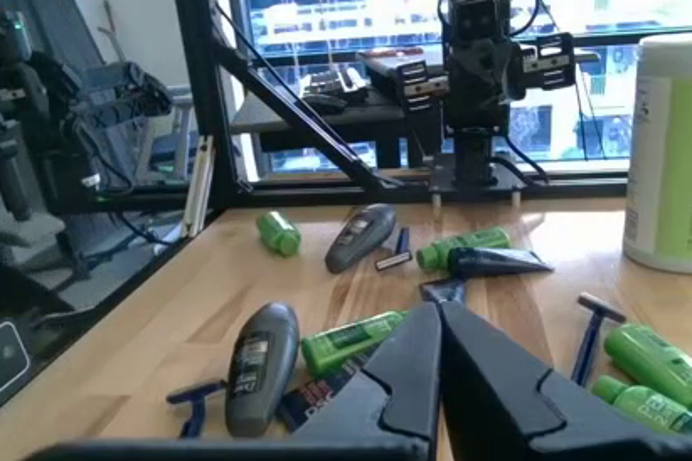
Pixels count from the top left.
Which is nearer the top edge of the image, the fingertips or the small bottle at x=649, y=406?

the fingertips

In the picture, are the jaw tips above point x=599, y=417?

yes

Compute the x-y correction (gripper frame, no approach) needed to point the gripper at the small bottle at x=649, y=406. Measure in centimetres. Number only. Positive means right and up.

[14, -15]

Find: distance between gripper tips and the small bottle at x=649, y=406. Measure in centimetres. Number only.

26

